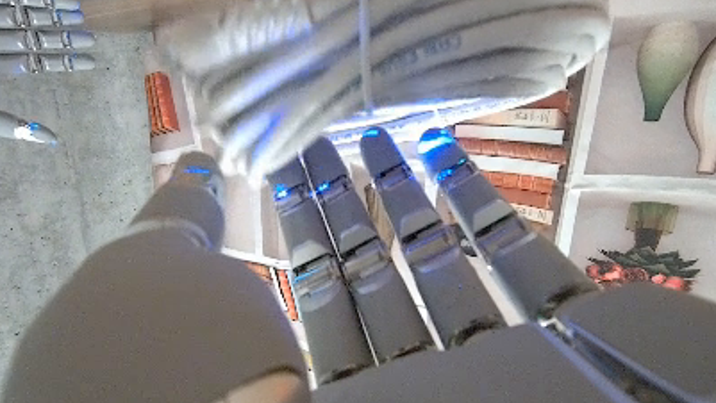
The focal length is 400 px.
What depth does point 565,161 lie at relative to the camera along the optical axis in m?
0.490

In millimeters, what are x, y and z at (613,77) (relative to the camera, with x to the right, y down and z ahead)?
(260, -114, 463)

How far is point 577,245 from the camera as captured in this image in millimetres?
507

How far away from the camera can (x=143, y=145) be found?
0.970 meters

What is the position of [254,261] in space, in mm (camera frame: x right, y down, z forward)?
(-214, 113, 781)

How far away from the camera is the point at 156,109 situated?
0.797 m

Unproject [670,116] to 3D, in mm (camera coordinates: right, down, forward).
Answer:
(311, -74, 455)

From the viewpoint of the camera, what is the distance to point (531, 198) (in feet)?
1.703

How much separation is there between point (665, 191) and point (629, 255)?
0.072 metres

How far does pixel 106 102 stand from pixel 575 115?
91.7cm

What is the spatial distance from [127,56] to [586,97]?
92.9 centimetres

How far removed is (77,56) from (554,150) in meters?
0.552

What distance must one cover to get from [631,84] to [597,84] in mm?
30

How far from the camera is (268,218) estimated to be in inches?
29.23

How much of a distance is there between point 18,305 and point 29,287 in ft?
0.128

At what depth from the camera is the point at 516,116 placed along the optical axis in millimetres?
511

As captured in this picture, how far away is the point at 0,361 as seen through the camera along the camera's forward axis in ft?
2.343

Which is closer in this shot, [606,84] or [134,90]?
[606,84]

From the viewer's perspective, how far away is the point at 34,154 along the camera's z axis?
757 mm
